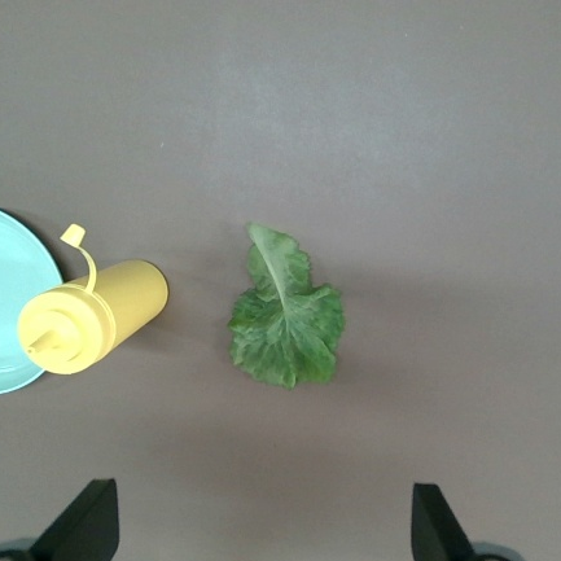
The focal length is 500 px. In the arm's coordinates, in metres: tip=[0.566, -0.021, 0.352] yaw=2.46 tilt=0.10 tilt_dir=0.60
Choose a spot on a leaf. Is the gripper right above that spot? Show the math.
Leaf: at (286, 324)
Spot straight below the gripper: (298, 301)
Error right in the picture ~ -0.012 m
Error up in the picture ~ -0.024 m
Picture right, in the arm's axes = (cos(yaw), sin(yaw)) = (cos(2.46), sin(2.46)) = (-0.777, 0.630)
Picture up, in the arm's axes = (-sin(yaw), cos(yaw)) = (-0.630, -0.777)
Move = error right * picture right + error up * picture up = -0.012 * (-0.777, 0.630) + (-0.024) * (-0.630, -0.777) = (0.024, 0.011) m
Target = tip + move = (0.566, -0.021) + (0.024, 0.011) = (0.590, -0.010) m
Distance to move = sqrt(0.024**2 + 0.011**2) = 0.026 m
Lined up (within 0.02 m)? 0.026 >= 0.02, so no
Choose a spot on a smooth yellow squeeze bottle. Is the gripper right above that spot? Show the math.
Smooth yellow squeeze bottle: at (79, 320)
Spot straight below the gripper: (298, 301)
Error right in the picture ~ -0.150 m
Error up in the picture ~ 0.015 m, ignoring height (the point only appears below the landing spot because of the viewpoint)
Picture right, in the arm's axes = (cos(yaw), sin(yaw)) = (cos(2.46), sin(2.46)) = (-0.777, 0.630)
Picture up, in the arm's axes = (-sin(yaw), cos(yaw)) = (-0.630, -0.777)
Move = error right * picture right + error up * picture up = -0.150 * (-0.777, 0.630) + 0.015 * (-0.630, -0.777) = (0.107, -0.106) m
Target = tip + move = (0.566, -0.021) + (0.107, -0.106) = (0.673, -0.127) m
Distance to move = sqrt(0.107**2 + (-0.106)**2) = 0.151 m
Lined up (within 0.02 m)? 0.151 >= 0.02, so no
